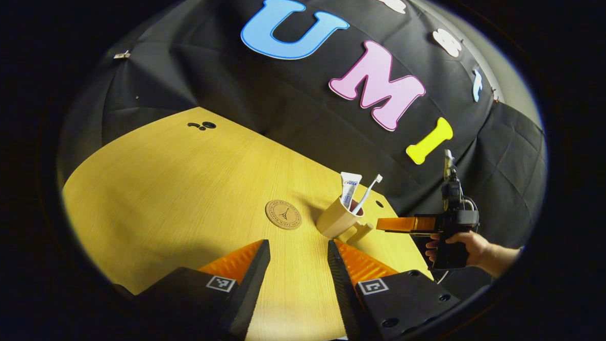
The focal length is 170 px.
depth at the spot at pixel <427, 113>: 526 mm
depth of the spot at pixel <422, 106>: 513 mm
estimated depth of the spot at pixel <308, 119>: 589 mm
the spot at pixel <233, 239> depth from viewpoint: 224 mm
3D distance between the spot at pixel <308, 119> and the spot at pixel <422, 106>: 508 mm
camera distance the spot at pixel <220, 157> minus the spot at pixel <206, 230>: 174 mm
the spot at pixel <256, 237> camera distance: 253 mm
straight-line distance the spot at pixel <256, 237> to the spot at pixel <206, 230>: 88 mm
